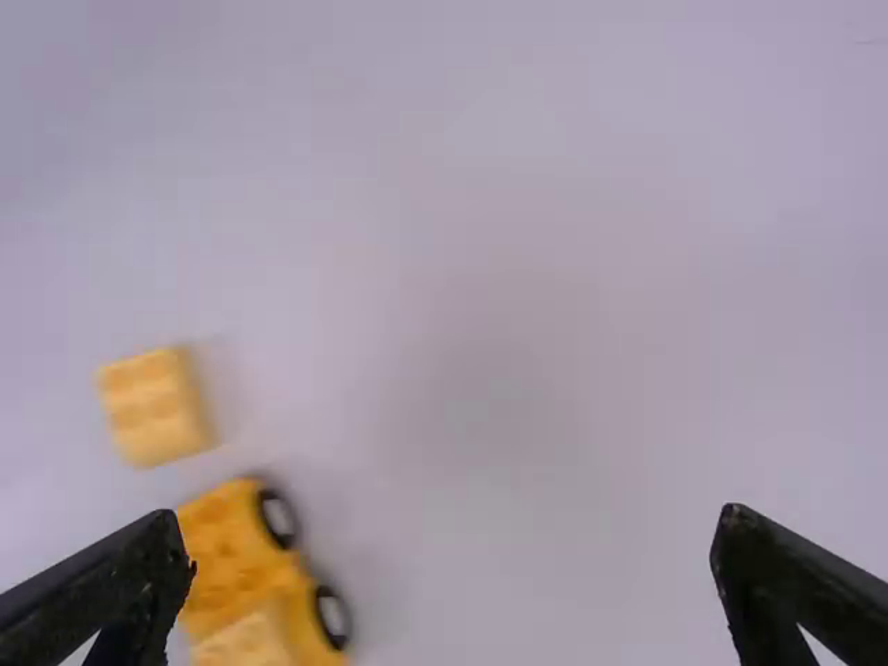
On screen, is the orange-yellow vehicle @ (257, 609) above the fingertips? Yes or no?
No.
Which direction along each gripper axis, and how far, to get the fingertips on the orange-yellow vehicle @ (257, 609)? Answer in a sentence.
The hand-frame displacement from the fingertips to the orange-yellow vehicle @ (257, 609) is 0.072 m to the left, 0.107 m down and 0.067 m forward.
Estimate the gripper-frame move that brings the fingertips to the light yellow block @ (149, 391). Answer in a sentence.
The hand-frame displacement from the fingertips to the light yellow block @ (149, 391) is 0.120 m to the left, 0.041 m down and 0.115 m forward.
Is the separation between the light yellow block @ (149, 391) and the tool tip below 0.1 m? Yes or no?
no
